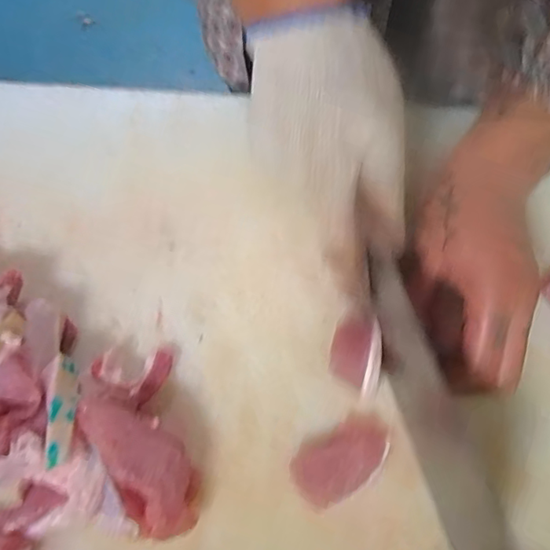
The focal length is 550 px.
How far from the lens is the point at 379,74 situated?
0.932 feet

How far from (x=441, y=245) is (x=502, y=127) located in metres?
0.082

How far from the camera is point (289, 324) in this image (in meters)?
0.378

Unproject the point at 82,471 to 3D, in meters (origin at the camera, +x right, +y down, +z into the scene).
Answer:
(-0.096, 0.098, 0.307)

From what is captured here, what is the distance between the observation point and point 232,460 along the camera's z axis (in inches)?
13.45

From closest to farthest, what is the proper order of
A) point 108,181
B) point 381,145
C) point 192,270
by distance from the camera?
point 381,145 → point 192,270 → point 108,181

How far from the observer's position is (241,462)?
34.0 cm

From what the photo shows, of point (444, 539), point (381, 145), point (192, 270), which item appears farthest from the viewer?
point (192, 270)

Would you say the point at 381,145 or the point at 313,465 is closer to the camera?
the point at 381,145

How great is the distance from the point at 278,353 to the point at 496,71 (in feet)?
1.099

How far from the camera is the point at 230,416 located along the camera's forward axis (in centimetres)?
35.3

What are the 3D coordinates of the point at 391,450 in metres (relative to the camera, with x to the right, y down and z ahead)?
(0.072, 0.105, 0.340)

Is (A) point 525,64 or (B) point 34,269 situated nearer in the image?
(A) point 525,64

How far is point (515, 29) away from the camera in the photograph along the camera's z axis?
11.56 inches

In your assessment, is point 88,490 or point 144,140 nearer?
point 88,490

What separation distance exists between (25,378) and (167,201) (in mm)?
156

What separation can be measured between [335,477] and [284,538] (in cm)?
4.2

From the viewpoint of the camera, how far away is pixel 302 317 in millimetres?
379

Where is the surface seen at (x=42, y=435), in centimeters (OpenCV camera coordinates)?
(-12.3, 8.5, 32.4)

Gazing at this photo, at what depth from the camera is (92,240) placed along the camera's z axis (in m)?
0.414

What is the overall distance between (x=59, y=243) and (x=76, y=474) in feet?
0.571

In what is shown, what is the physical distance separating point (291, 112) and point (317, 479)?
0.204 m

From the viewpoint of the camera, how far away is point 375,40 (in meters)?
0.284
